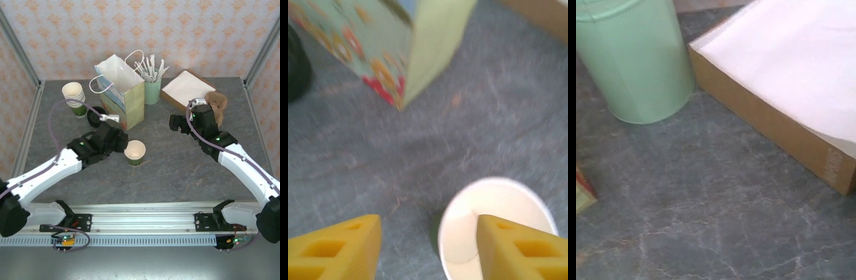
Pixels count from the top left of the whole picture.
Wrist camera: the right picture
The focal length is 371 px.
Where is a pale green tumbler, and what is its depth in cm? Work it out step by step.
Location: (632, 47)
Endpoints: (581, 59), (680, 31)
Apparent size = √((680 - 581)² + (59 - 31)²) = 103 px
True size ≈ 9.8 cm
Depth = focal length × true size / apparent size = 371 × 9.8 / 103 = 35.3 cm
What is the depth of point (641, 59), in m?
0.34
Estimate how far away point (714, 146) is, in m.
0.38
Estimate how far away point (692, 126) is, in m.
0.39
